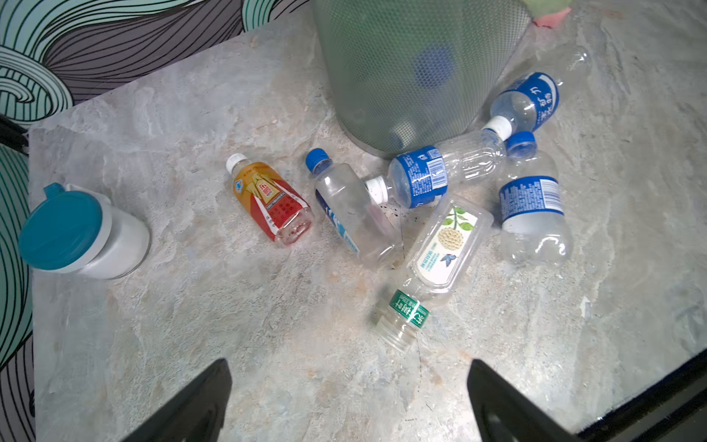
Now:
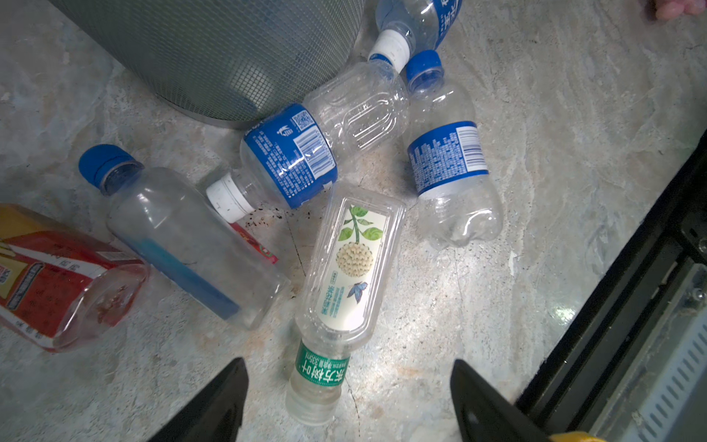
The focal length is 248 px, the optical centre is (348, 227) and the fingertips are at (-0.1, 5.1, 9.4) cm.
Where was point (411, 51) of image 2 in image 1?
[513, 130]
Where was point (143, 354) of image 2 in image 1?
[294, 270]
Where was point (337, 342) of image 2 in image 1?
[427, 289]
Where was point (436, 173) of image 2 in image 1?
[520, 205]
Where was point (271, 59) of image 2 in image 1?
[421, 121]
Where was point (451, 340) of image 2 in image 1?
[513, 349]
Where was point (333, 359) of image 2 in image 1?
[420, 304]
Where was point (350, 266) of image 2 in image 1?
[446, 242]
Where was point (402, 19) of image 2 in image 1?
[509, 111]
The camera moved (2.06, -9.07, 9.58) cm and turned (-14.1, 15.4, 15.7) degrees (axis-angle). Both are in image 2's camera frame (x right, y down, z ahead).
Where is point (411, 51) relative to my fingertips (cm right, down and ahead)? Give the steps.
In image 1: (513, 130)
Lens distortion: small
With the camera's turn undone = (513, 130) rotated by (14.1, -15.4, -15.7) degrees = (407, 33)
Shift in y = 33 - 51 = -18 px
Pixels from centre = 33 - 227 = -194 px
Depth = (focal length * move down - pixels from centre * move ahead) / shift = (248 * (-9.07) - (-194) * 9.58) / (-18) = (-2249.36 - (-1858.52)) / (-18) = -390.84 / (-18) = 21.7 cm
Right of the camera ≈ 5.6 cm
Down from the camera ≈ -14.4 cm
Offset = (right, down, depth) - fingertips = (5.6, -14.4, 21.7) - (-0.1, 5.1, 9.4) = (5.7, -19.5, 12.3) cm
Between the fingers? no
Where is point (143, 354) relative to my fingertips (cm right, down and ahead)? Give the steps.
In image 1: (294, 270)
Lens distortion: small
With the camera's turn undone = (294, 270) rotated by (14.1, -15.4, -15.7) degrees = (227, 234)
Shift in y = 234 - 354 = -120 px
Pixels from centre = 234 - 227 = 7 px
Depth = (focal length * move down - pixels from centre * move ahead) / shift = (248 * (-9.07) - 7 * 9.58) / (-120) = (-2249.36 - 67.06) / (-120) = -2316.42 / (-120) = 19.3 cm
Right of the camera ≈ -16.0 cm
Down from the camera ≈ 9.2 cm
Offset = (right, down, depth) - fingertips = (-16.0, 9.2, 19.3) - (-0.1, 5.1, 9.4) = (-15.9, 4.1, 9.9) cm
Between the fingers? no
